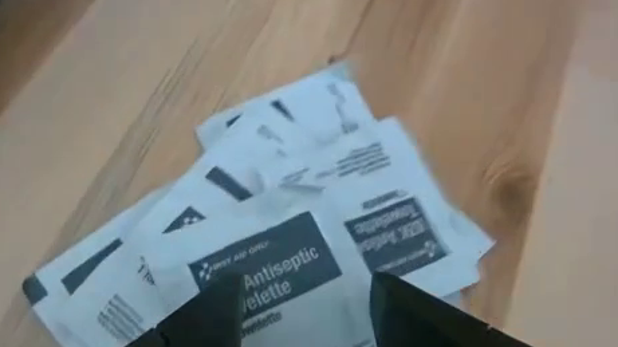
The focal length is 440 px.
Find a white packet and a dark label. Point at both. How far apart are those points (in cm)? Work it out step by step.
White packet: pixel (366, 169), depth ≈ 14.0 cm
Dark label: pixel (396, 240), depth ≈ 13.1 cm
Difference across the image ≈ 2.3 cm
Depth difference = 14.0 − 13.1 = 0.9 cm
Total distance = √(difference across the image² + depth difference²) = √(2.3² + 0.9²) = 2.5 cm
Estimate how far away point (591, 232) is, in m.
0.134
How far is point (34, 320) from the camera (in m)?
0.123
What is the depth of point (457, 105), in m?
0.151
